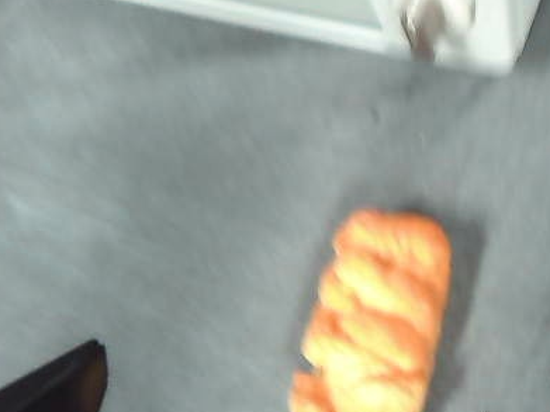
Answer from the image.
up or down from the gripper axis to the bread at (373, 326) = Down.
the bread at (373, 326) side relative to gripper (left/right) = Right.
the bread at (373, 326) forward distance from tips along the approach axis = 133mm.
